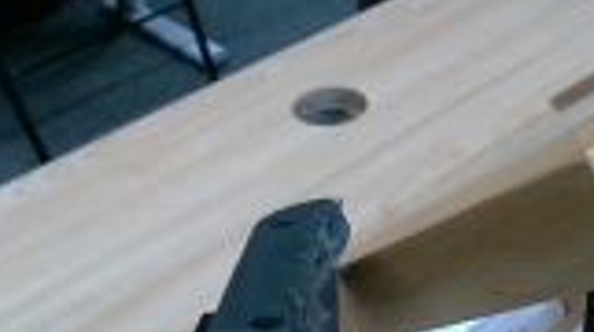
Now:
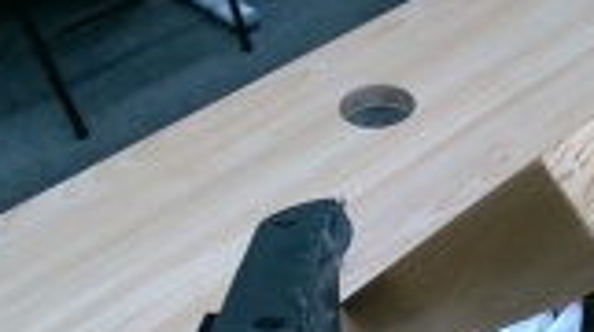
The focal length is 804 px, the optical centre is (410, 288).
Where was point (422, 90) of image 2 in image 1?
[374, 91]
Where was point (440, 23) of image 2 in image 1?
[394, 31]
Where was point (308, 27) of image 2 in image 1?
hidden
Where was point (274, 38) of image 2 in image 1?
hidden
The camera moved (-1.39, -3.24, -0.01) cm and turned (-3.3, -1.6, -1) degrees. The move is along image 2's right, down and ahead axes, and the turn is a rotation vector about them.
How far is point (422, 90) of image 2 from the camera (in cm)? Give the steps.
Same point in image 1: (374, 91)
Lens distortion: small
Without the rotation = (374, 91) rotated by (3.3, 1.6, 1) degrees = (400, 41)
Disparity in y = 41 - 90 = -49 px
Pixels from centre = 41 - 288 = -247 px
Depth = (focal length × move down - pixels from centre × move ahead) / disparity = (804 × (-3.24) - (-247) × (-0.01)) / (-49) = (-2604.96 - 2.47) / (-49) = -2607.43 / (-49) = 53.2 cm
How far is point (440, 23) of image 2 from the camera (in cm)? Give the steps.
Same point in image 1: (394, 31)
Lens distortion: small
Without the rotation = (394, 31) rotated by (3.3, 1.6, 1) degrees = (421, -21)
Disparity in y = -21 - 23 = -44 px
Pixels from centre = -21 - 288 = -309 px
Depth = (focal length × move down - pixels from centre × move ahead) / disparity = (804 × (-3.24) - (-309) × (-0.01)) / (-44) = (-2604.96 - 3.09) / (-44) = -2608.05 / (-44) = 59.3 cm
